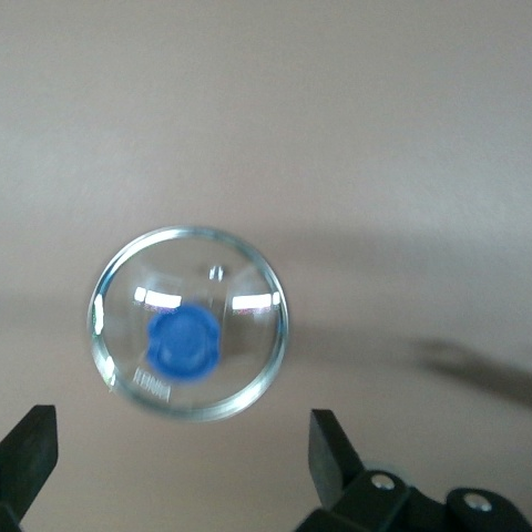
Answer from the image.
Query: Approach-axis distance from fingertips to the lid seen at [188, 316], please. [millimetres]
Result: roughly 159 millimetres
